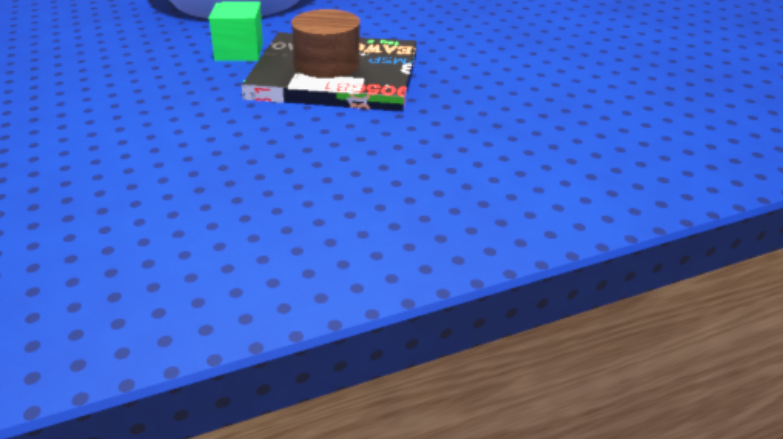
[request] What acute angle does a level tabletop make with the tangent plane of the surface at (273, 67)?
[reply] Roughly 0°
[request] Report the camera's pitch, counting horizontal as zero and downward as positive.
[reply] Roughly 38°
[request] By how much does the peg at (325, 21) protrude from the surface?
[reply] Roughly 25 millimetres
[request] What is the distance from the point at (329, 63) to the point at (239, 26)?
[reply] Roughly 70 millimetres
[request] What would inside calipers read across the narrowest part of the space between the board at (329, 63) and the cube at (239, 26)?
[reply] Roughly 6 millimetres
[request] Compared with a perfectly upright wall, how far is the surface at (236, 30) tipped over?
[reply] Roughly 0°
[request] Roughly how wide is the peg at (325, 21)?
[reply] Roughly 37 millimetres
